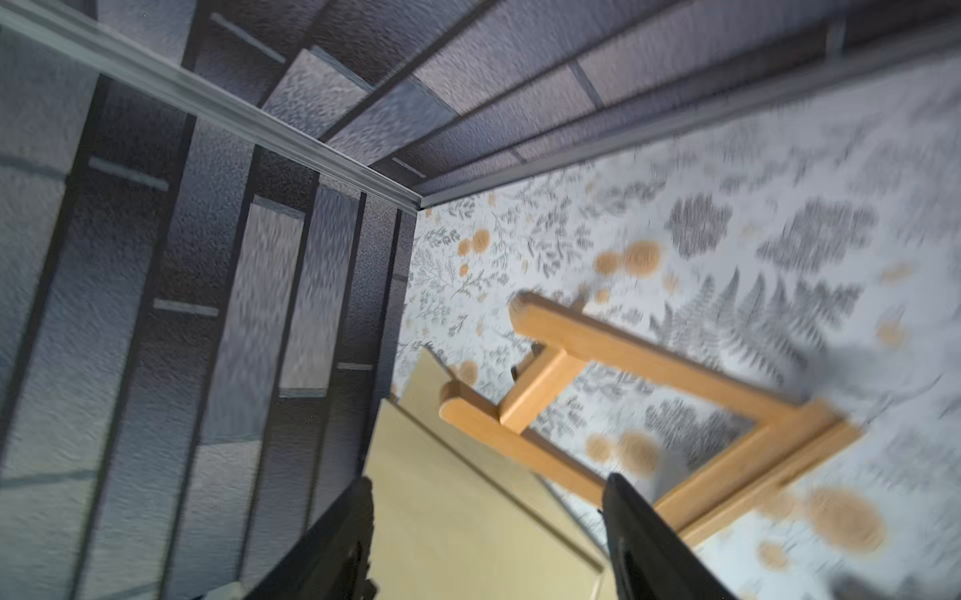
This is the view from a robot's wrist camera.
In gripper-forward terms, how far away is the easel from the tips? 109mm
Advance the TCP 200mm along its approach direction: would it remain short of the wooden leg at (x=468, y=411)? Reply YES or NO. NO
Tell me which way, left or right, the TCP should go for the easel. right
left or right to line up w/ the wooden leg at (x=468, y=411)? left
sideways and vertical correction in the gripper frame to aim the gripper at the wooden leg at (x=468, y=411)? left: 11mm, then down: 49mm
